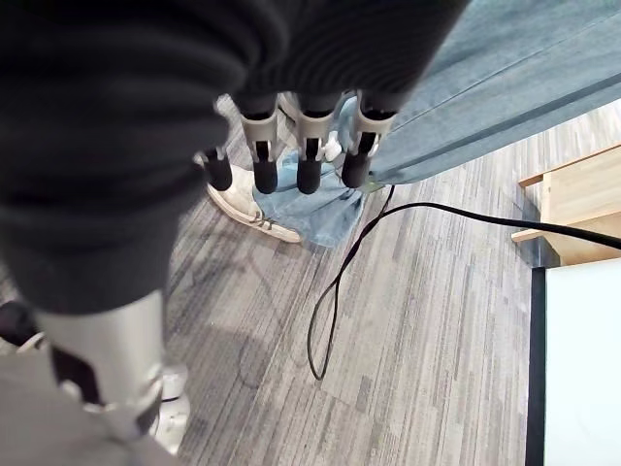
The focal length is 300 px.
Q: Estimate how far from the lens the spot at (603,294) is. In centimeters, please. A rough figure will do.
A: 114 cm
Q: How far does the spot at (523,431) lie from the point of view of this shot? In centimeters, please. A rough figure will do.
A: 101 cm
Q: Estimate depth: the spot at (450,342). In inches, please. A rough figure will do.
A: 37 in
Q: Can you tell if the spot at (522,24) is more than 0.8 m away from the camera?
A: no
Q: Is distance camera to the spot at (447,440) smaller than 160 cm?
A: yes
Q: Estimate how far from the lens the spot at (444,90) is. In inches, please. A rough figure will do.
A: 16 in
